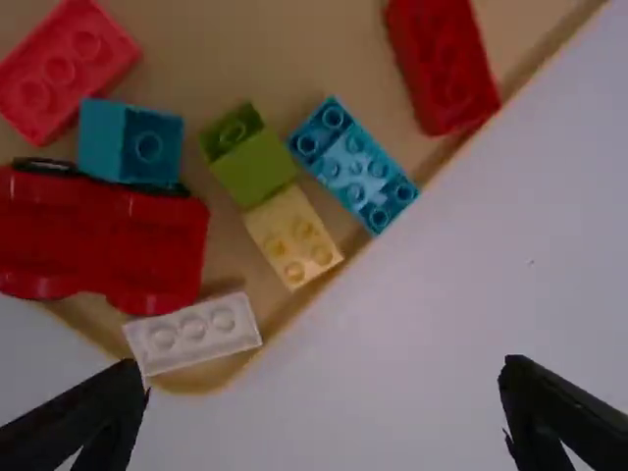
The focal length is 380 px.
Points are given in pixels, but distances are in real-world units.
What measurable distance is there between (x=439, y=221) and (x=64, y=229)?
18.3cm

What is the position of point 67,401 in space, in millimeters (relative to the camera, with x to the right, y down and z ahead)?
(-47, 30, 69)

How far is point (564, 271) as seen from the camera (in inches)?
9.06

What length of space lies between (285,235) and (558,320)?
182mm

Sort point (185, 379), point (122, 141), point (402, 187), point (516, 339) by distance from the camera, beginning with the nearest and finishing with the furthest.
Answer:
point (122, 141) → point (402, 187) → point (185, 379) → point (516, 339)

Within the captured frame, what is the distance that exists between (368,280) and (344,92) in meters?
0.10

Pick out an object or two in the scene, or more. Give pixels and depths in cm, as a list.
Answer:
- green block (250,162): 16.7 cm
- blue block (353,166): 17.8 cm
- pale yellow block (292,236): 18.5 cm

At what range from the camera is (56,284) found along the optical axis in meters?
0.17

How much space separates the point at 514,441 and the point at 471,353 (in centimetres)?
15.8

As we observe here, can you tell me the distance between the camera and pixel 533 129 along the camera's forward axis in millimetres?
207

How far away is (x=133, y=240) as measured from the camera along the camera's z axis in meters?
0.17

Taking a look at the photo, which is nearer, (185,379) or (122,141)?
(122,141)

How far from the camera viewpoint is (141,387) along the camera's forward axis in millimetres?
94

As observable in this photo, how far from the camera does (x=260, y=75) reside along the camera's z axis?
0.601 feet

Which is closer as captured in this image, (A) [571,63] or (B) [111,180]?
(B) [111,180]

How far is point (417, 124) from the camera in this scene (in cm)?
19.6

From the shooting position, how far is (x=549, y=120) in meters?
0.21

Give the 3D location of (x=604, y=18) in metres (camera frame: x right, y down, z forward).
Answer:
(0.147, -0.115, 0.199)
